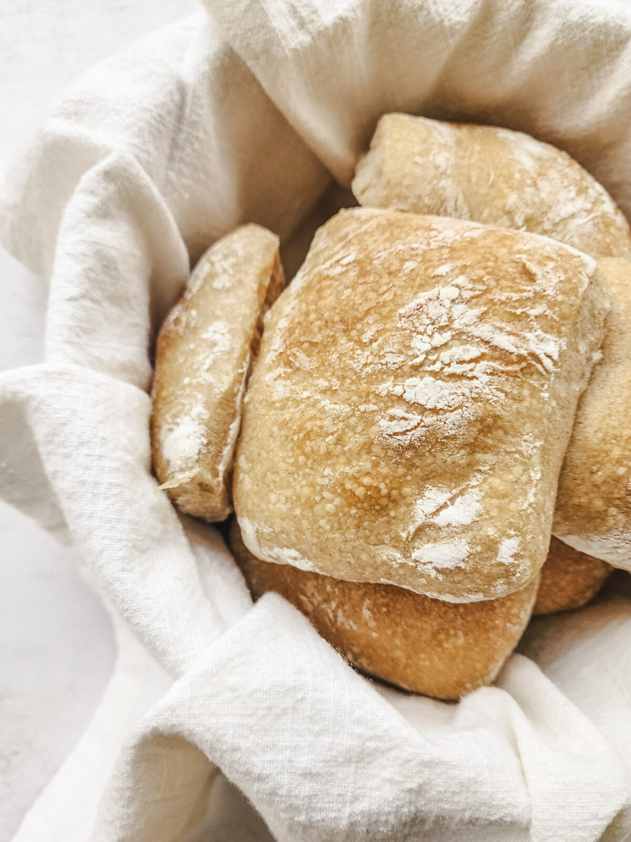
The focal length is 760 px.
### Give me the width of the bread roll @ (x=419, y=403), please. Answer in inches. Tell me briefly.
Something like 3.5 in.

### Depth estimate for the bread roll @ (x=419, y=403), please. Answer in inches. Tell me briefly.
Somewhere near 8.0 in.

